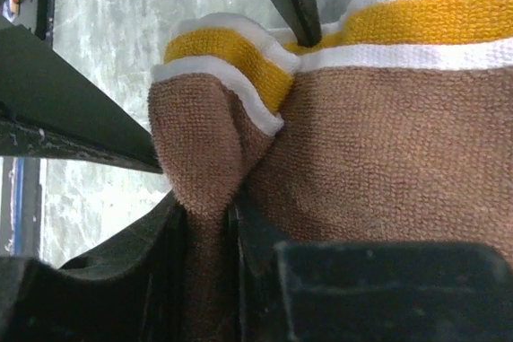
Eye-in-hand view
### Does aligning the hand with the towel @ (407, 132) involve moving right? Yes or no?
yes

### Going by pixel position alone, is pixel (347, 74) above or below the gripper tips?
above

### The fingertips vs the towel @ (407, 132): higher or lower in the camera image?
lower

